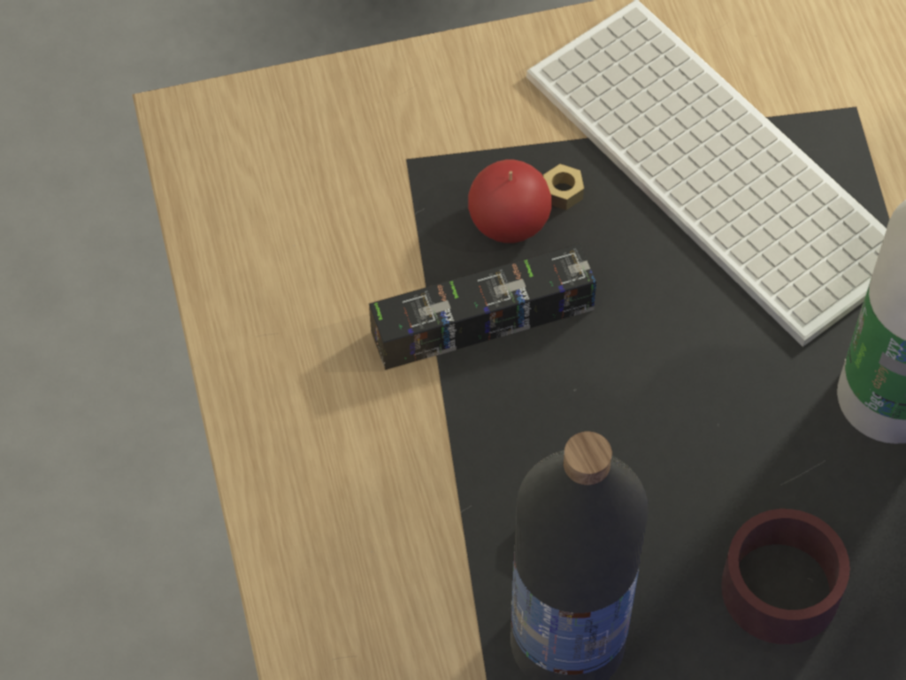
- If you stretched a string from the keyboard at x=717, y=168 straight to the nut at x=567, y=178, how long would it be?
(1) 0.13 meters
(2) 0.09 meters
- 1
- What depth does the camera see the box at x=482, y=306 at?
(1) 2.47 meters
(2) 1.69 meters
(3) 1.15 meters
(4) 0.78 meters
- 2
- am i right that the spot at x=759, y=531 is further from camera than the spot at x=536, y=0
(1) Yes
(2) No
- 2
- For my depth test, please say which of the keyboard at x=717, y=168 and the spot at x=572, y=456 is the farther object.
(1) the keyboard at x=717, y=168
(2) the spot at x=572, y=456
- 1
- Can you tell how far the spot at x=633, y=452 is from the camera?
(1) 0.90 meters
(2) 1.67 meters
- 2
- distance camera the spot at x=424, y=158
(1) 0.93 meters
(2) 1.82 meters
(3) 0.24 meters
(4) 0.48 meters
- 2
